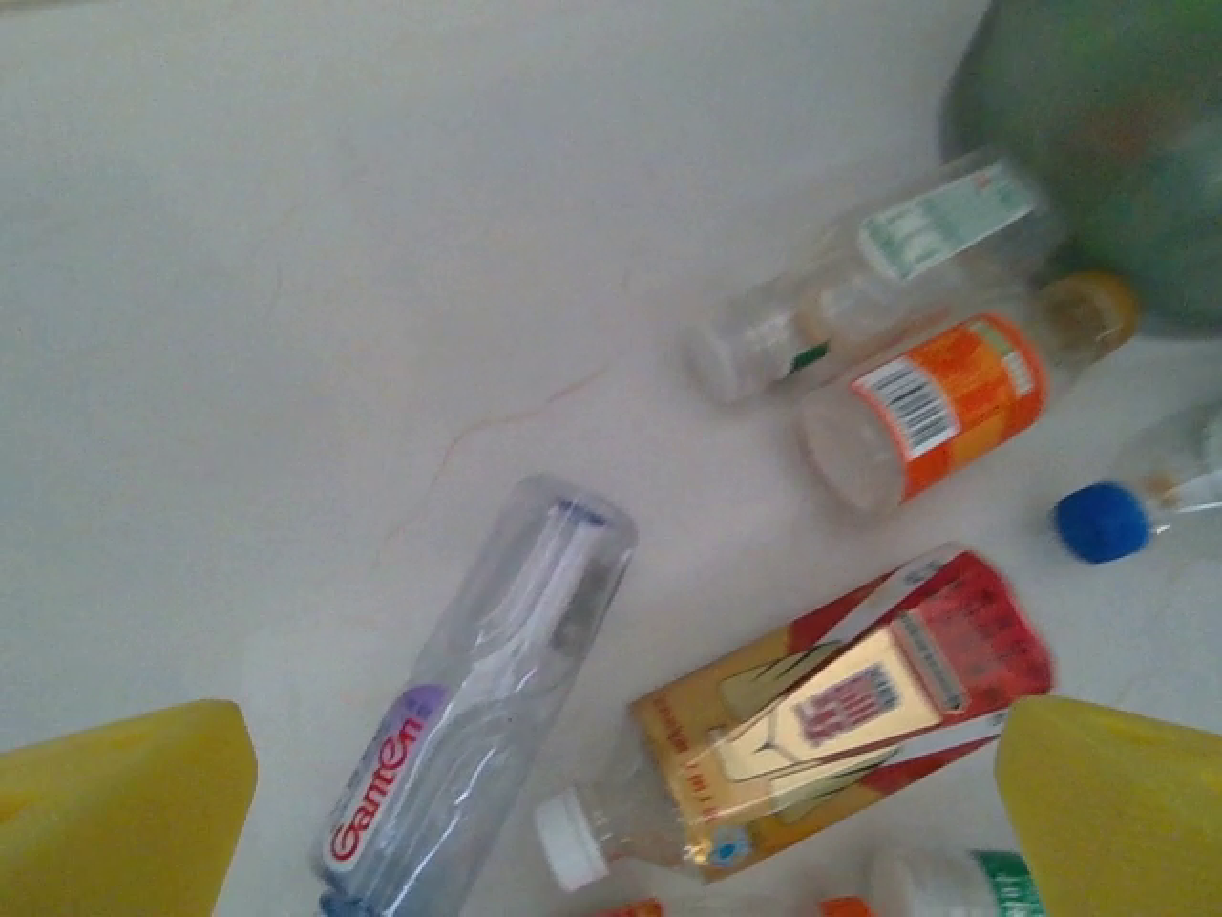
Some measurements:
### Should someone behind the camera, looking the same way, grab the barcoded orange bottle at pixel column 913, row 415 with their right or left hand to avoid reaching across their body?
right

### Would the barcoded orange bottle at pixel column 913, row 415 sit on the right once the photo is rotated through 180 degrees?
no

